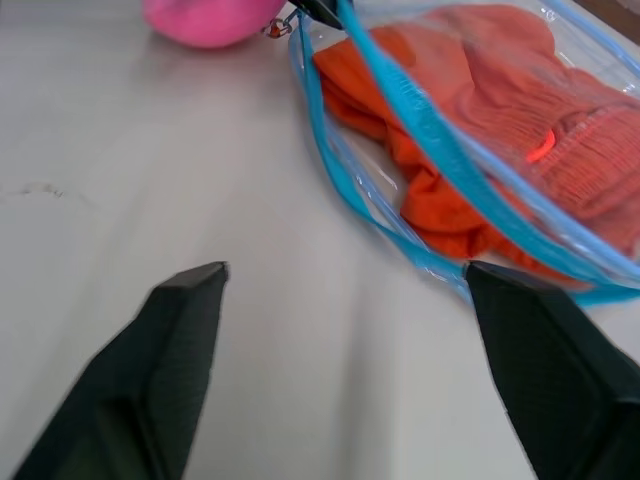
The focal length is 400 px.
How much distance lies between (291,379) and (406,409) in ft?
0.16

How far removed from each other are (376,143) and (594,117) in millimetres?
130

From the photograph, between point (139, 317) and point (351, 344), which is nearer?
point (139, 317)

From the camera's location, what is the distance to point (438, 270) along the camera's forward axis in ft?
0.66

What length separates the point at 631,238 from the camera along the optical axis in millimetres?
204

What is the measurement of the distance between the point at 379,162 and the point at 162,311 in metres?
0.19

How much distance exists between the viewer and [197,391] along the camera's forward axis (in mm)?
77

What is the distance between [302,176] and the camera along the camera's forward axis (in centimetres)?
22.7

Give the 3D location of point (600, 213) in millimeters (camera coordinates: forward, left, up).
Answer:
(205, -150, 14)

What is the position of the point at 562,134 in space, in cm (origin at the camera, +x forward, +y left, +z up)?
(22.6, -14.3, 6.1)

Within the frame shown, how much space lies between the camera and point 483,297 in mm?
91

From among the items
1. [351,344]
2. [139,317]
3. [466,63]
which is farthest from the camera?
[466,63]

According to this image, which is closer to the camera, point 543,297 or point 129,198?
point 543,297

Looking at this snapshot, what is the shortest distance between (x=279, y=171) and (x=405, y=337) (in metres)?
0.11

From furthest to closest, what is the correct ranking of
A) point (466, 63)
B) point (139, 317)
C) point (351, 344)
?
point (466, 63), point (351, 344), point (139, 317)

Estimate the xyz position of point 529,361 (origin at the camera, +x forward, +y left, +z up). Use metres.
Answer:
(0.070, -0.039, -0.022)

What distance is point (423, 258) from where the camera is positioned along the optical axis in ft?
0.65

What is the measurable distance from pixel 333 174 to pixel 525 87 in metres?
0.14

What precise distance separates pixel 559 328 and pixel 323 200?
0.16 metres

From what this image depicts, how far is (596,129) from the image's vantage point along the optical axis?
0.23 m

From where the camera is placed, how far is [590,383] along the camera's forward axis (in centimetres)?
5.8

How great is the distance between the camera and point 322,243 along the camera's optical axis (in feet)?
0.68

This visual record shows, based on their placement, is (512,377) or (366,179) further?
(366,179)
